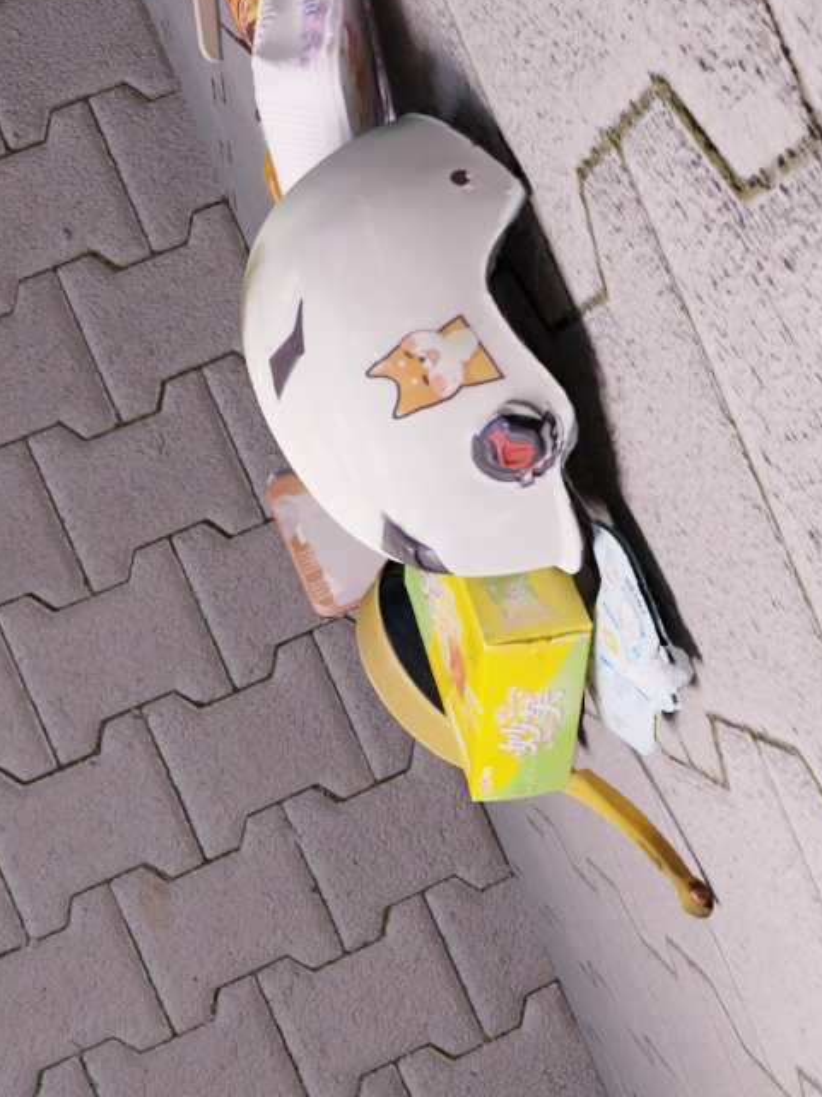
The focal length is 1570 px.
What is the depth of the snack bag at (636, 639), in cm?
93.7
